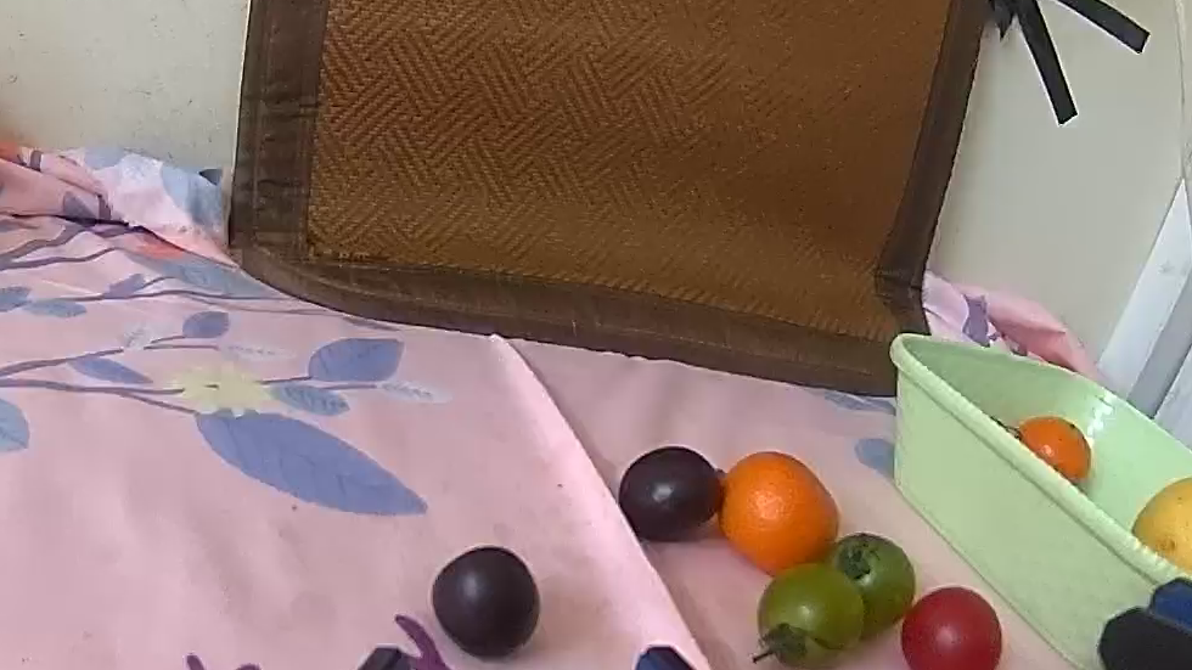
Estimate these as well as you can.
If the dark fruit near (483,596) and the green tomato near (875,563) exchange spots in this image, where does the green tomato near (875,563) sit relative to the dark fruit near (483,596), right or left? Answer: left
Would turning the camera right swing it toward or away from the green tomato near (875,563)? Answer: toward
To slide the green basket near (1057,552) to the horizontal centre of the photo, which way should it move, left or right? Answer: left
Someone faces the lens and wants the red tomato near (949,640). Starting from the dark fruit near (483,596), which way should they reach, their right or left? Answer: left
